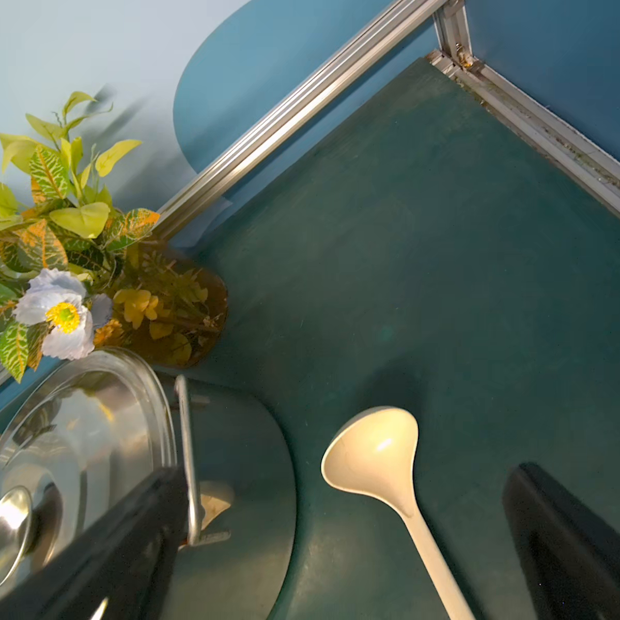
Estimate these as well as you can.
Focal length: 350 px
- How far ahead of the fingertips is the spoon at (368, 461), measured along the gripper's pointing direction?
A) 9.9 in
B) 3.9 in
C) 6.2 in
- C
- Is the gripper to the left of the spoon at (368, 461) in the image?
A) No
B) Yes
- B
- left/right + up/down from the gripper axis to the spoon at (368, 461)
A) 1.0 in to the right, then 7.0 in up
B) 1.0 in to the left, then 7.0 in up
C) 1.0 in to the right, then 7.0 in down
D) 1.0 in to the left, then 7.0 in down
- C
